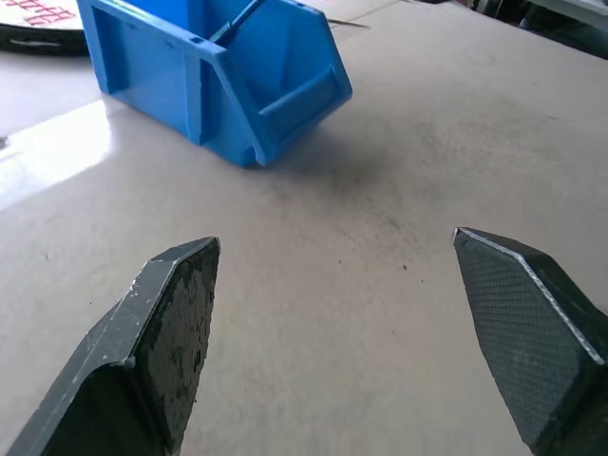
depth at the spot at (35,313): 0.16 metres.
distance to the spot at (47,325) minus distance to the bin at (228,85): -0.04 metres.
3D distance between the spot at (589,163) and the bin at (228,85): 0.34 metres.
